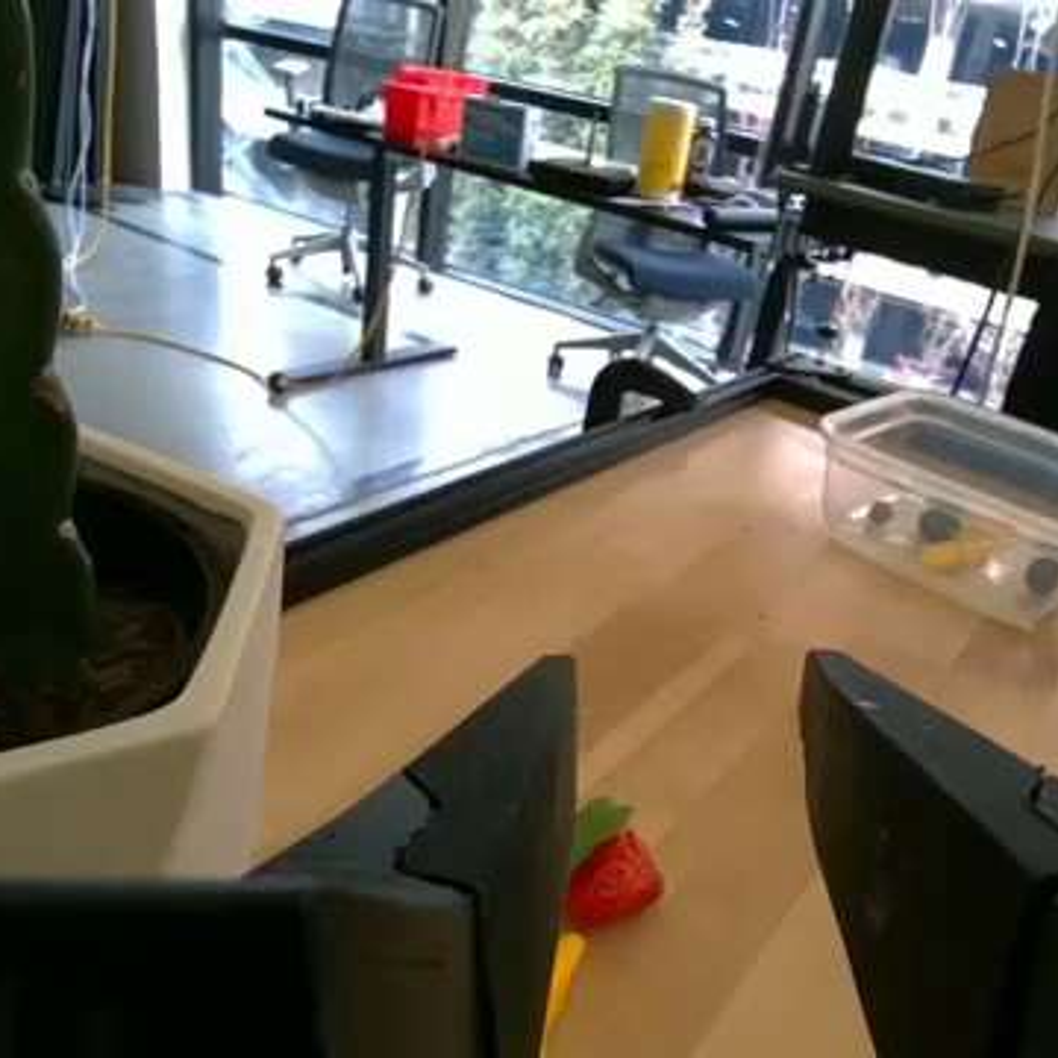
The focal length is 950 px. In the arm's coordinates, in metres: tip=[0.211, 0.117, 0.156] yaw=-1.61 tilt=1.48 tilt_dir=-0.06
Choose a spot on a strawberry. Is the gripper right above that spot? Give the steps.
Strawberry: at (609, 877)
Spot straight below the gripper: below the image
Offset right in the image ≈ 0.022 m
Offset up in the image ≈ 0.128 m
Image right, in the arm's axes = (cos(yaw), sin(yaw)) = (cos(-1.61), sin(-1.61)) = (-0.039, -0.999)
Image up, in the arm's axes = (-sin(yaw), cos(yaw)) = (0.999, -0.039)
Move = offset right × image right + offset up × image up = 0.022 × (-0.039, -0.999) + 0.128 × (0.999, -0.039) = (0.127, -0.027) m
Goal = tip + move = (0.211, 0.117) + (0.127, -0.027) = (0.338, 0.090) m
Distance to move = √(0.127² + (-0.027)²) = 0.130 m
Lined up (within 0.02 m)? 0.130 ≥ 0.02, so no
